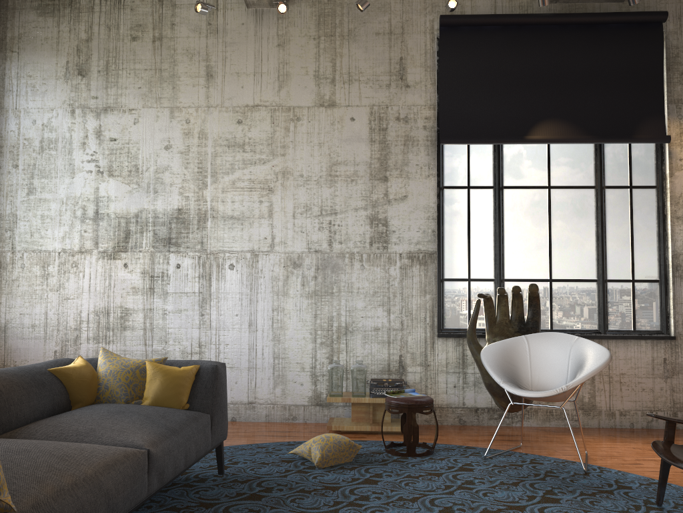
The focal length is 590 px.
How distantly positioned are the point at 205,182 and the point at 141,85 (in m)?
1.36

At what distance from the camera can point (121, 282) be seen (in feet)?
21.7

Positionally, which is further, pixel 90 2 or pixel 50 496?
pixel 90 2

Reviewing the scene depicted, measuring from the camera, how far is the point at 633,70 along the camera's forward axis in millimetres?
6493

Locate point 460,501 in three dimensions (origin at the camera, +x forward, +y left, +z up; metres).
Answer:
(3.71, -0.75, -1.42)

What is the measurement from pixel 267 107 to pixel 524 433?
14.6 ft

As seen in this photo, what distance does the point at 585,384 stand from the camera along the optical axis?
20.7 ft

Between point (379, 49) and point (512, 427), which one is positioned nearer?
point (512, 427)

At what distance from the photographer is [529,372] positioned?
521 centimetres

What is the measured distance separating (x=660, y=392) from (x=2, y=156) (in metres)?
7.75

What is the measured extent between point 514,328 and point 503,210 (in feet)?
4.63

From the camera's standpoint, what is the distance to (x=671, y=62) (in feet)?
21.4

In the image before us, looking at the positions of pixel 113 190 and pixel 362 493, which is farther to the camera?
pixel 113 190

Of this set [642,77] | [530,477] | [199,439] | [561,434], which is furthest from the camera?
[642,77]

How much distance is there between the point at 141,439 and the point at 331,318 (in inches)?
142

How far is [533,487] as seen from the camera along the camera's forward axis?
4045 mm

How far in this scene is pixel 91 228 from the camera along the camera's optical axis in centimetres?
668

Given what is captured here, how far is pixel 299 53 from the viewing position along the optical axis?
22.0 ft

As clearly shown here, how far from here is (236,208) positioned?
21.7ft

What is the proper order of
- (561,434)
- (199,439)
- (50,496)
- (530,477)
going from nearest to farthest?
(50,496)
(199,439)
(530,477)
(561,434)

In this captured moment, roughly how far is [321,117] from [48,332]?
3.90 m

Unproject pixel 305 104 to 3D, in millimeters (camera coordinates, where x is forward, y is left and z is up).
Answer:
(6669, 403, 1927)

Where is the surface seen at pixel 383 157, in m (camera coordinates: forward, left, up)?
(6.58, -0.47, 1.31)
